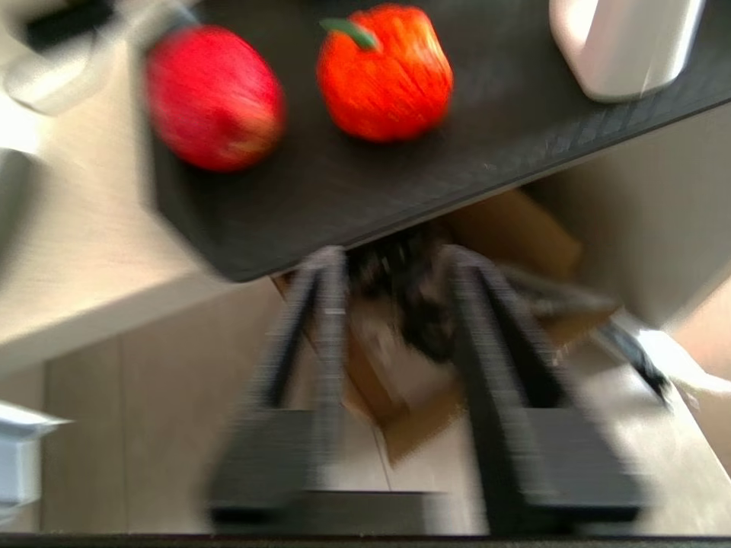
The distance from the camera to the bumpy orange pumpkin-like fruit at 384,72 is thirty-three centimetres.
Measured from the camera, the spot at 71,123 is forty-five centimetres away.
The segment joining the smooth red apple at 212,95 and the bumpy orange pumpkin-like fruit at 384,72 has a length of eleven centimetres.
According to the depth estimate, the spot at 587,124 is thirty-four centimetres from the camera.
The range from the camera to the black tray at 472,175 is thirty-four centimetres.
